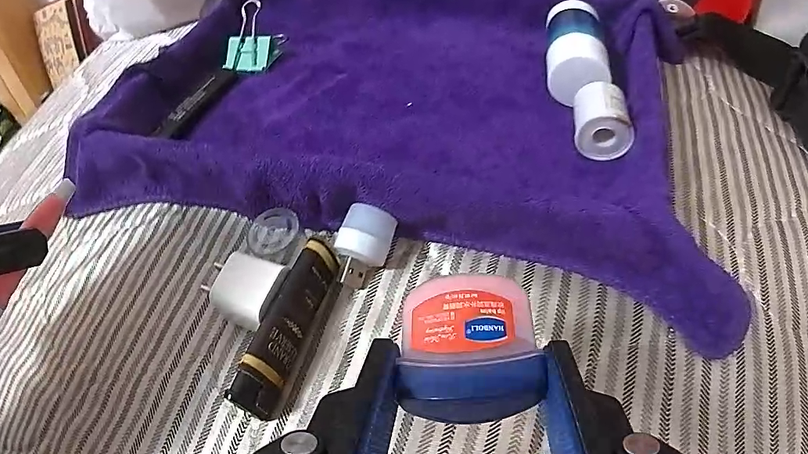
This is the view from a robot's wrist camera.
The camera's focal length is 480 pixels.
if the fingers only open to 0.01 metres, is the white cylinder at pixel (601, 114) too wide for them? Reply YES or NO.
YES.

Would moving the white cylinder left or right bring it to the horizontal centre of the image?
left

